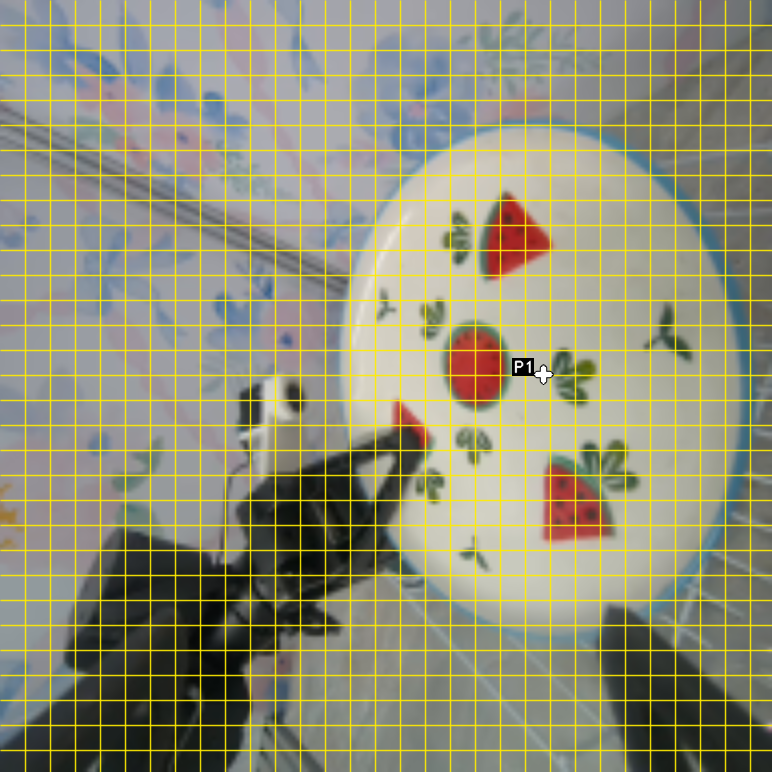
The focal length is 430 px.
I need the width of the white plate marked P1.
15.5 cm
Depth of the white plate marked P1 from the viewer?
18.0 cm
